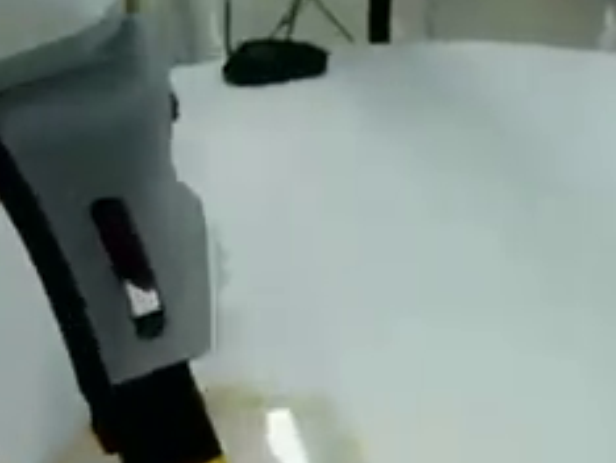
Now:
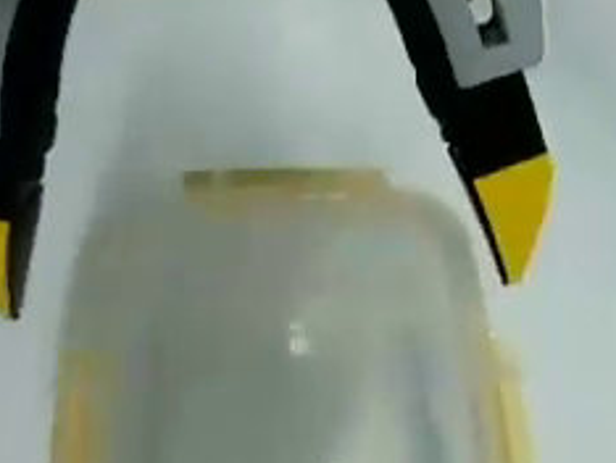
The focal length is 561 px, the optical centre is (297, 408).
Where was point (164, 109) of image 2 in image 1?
hidden
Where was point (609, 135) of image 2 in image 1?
[511, 215]
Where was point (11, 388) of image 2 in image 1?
out of view
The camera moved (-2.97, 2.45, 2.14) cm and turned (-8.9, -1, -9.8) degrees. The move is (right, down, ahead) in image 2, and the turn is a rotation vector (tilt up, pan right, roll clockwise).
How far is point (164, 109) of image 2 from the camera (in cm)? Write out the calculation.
In image 1: hidden, so can't triangulate
Depth ≈ 27.8 cm
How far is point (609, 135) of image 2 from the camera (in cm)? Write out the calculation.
In image 1: (511, 215)
Lens distortion: too large to triangulate
Depth ≈ 28.4 cm
